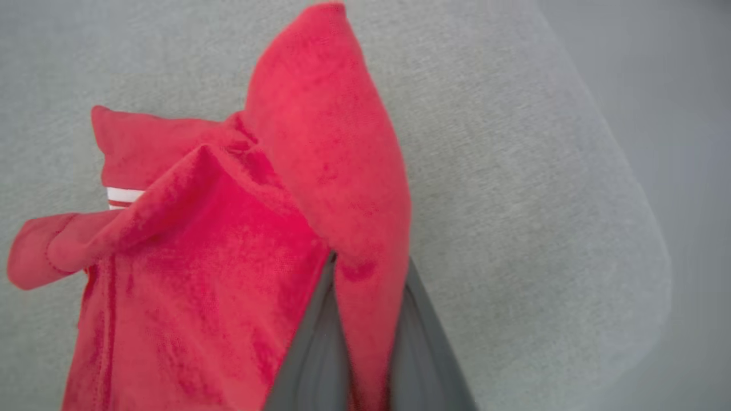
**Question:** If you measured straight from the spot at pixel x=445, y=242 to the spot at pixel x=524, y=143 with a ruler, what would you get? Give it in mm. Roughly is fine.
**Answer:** 81

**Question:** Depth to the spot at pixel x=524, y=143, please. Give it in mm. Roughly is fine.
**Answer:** 172

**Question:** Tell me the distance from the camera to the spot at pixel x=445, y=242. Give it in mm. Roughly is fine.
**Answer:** 163

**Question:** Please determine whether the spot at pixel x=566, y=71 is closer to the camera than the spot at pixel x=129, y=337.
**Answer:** no

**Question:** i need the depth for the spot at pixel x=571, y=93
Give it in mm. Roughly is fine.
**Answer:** 179

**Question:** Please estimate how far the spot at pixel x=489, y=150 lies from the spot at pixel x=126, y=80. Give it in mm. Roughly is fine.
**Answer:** 246

